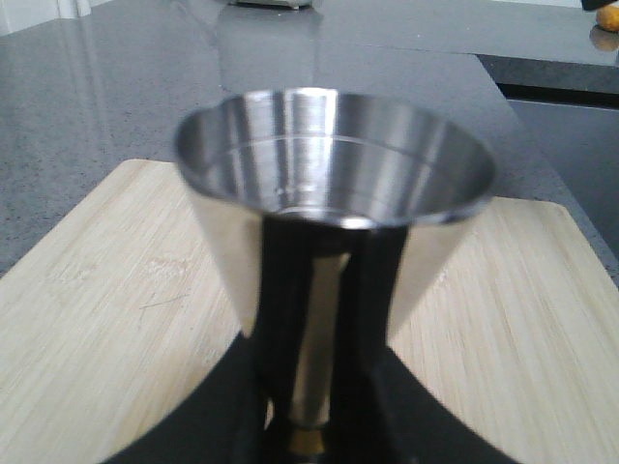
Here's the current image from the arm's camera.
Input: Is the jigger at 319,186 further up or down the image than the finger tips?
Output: Up
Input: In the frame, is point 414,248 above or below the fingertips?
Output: Above
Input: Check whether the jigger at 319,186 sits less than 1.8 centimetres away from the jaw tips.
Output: No
